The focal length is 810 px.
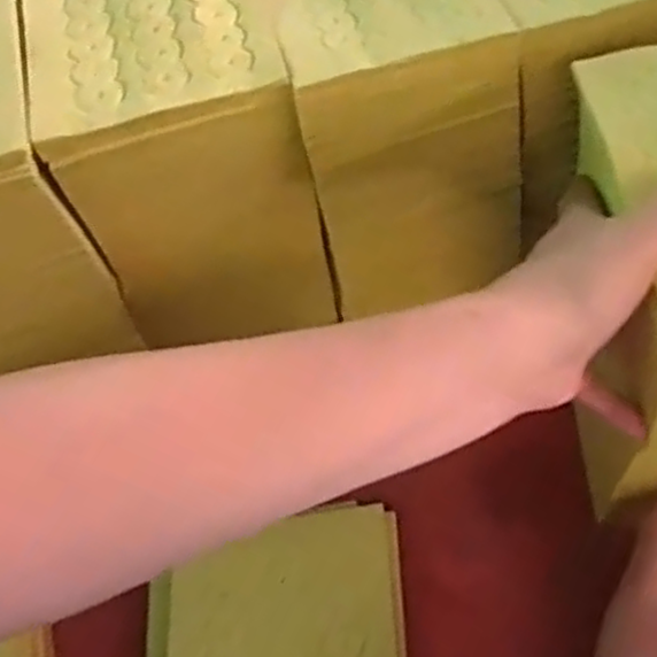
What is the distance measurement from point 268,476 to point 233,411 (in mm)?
27

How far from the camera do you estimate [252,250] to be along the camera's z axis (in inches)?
19.04

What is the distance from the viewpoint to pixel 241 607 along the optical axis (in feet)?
1.575

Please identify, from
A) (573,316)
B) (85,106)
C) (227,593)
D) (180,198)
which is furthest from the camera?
(227,593)

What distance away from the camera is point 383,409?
0.295 meters

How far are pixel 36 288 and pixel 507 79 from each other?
0.875 feet

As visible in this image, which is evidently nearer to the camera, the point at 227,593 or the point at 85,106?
the point at 85,106

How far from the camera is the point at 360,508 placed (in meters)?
0.496

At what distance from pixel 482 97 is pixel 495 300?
16.1 cm

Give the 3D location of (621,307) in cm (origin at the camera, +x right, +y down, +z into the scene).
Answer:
(11.6, -0.8, 31.2)

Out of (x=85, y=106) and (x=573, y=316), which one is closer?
(x=573, y=316)

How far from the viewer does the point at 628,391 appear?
1.337ft

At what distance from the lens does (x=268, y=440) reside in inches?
11.22

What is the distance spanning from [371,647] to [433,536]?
0.065 m

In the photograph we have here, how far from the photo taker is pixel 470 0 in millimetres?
398

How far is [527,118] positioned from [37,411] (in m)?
0.301

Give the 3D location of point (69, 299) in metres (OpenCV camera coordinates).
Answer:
(-0.135, -0.019, 0.465)

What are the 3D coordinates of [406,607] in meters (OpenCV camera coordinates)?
(0.046, 0.148, 0.478)

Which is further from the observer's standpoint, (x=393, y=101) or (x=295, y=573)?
(x=295, y=573)

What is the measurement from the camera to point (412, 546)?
0.492 meters

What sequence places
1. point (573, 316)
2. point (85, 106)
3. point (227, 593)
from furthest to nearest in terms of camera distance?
point (227, 593) > point (85, 106) > point (573, 316)

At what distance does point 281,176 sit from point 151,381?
0.642 feet

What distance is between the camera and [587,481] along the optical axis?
1.636ft
